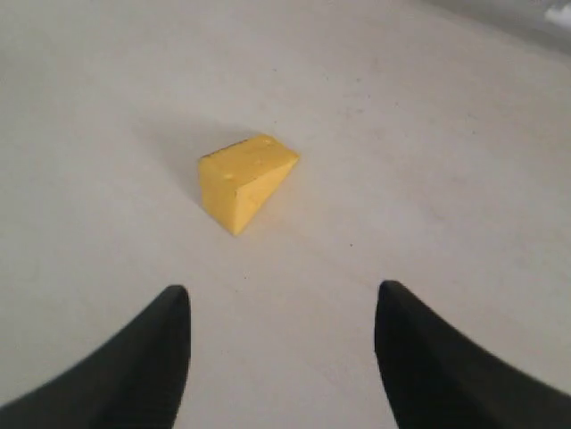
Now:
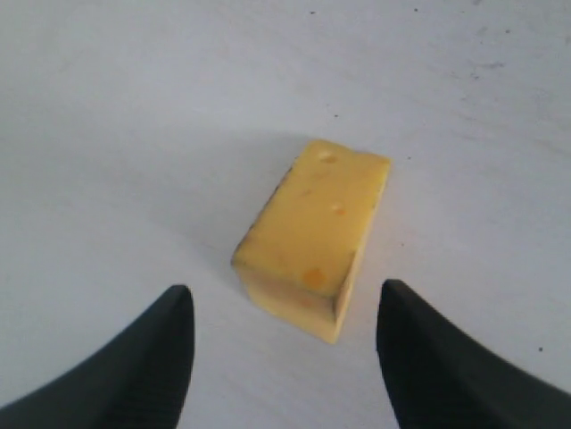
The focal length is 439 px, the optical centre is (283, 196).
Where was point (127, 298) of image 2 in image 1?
[132, 201]
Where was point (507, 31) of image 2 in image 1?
[367, 99]
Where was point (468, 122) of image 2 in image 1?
[338, 138]
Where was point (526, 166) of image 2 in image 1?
[360, 163]
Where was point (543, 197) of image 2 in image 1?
[365, 178]
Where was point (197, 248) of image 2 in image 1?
[180, 180]
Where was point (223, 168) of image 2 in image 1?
[205, 141]
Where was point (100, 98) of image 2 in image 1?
[143, 95]
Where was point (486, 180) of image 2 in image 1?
[340, 166]
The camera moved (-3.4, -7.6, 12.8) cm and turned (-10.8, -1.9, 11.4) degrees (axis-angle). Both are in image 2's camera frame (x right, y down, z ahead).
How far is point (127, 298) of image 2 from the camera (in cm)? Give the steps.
In image 1: (132, 201)
Lens distortion: small
Corrected for the turn = (132, 201) rotated by (10.8, 1.9, -11.4) degrees = (142, 147)
Disparity in y = 147 - 298 = -151 px
Pixels from centre = 147 - 196 = -49 px
Depth = (focal length * move down - pixels from centre * move ahead) / disparity = (439 * (-7.6) - (-49) * 12.8) / (-151) = (-3336.4 - (-627.2)) / (-151) = -2709.2 / (-151) = 17.9 cm
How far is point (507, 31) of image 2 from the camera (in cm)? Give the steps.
In image 1: (367, 99)
Lens distortion: small
Corrected for the turn = (367, 99) rotated by (10.8, 1.9, -11.4) degrees = (357, -11)
Disparity in x = 357 - 507 = -150 px
Pixels from centre = 357 - 283 = 74 px
Depth = (focal length * move right - pixels from centre * move ahead) / disparity = (439 * (-3.4) - 74 * 12.8) / (-150) = (-1492.6 - 947.2) / (-150) = -2439.8 / (-150) = 16.3 cm
